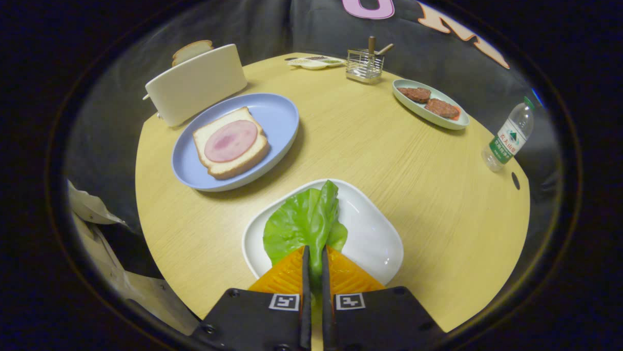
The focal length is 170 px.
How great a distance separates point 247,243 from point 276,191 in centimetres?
7.6

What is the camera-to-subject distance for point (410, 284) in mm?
123

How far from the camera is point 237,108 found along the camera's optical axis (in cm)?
27.0

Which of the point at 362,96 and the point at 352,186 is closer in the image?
the point at 352,186

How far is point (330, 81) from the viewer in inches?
14.43

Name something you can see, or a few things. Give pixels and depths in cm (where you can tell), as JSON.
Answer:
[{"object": "white toaster", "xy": [197, 83], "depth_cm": 23.3}, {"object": "blue plate", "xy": [278, 117], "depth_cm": 25.0}, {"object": "wire utensil holder", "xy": [364, 64]}, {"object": "round wooden table", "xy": [396, 158], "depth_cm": 22.2}, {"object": "water bottle", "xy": [509, 137]}, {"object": "white tray", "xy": [375, 240], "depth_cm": 15.2}]

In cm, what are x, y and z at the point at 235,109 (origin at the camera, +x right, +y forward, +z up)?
(-14.2, 26.9, 14.2)

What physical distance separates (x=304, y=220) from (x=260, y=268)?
7.4cm

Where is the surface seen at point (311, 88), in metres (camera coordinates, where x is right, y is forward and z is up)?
(-0.003, 0.346, 0.234)

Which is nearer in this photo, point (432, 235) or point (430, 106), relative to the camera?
point (432, 235)

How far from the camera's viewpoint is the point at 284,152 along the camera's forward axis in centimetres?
19.7

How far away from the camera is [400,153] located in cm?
22.7

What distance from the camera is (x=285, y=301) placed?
0.059 m

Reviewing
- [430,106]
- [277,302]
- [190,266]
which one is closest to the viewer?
[277,302]

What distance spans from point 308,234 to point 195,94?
372 millimetres

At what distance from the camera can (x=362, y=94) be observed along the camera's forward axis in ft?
1.066

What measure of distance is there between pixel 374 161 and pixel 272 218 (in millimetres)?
156

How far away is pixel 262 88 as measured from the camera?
36.2cm
